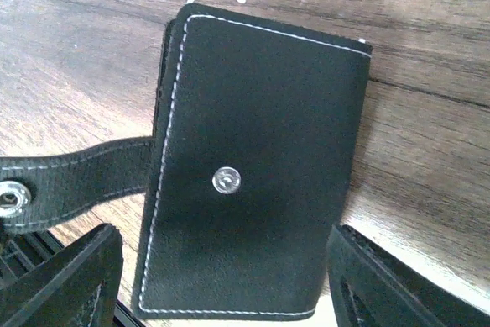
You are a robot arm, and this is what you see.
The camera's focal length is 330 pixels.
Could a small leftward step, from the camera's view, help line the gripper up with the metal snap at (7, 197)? yes
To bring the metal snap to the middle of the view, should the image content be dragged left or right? right
